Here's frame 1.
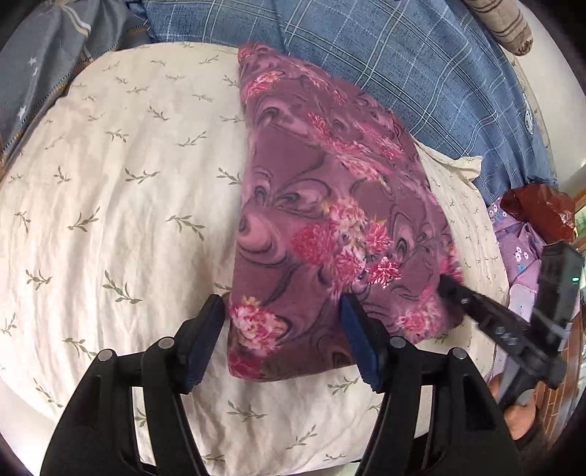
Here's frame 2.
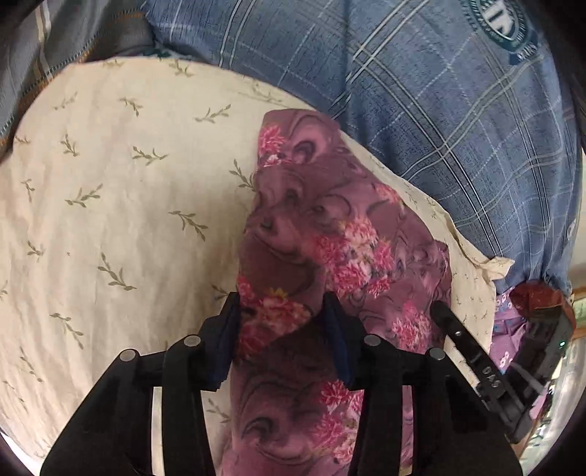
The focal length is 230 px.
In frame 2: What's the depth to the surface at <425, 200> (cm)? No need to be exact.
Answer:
28
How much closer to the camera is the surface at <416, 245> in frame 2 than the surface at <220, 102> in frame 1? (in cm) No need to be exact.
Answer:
4
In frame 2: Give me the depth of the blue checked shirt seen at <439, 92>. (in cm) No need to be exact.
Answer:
17
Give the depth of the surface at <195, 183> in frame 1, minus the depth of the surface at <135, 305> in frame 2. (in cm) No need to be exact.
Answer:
3
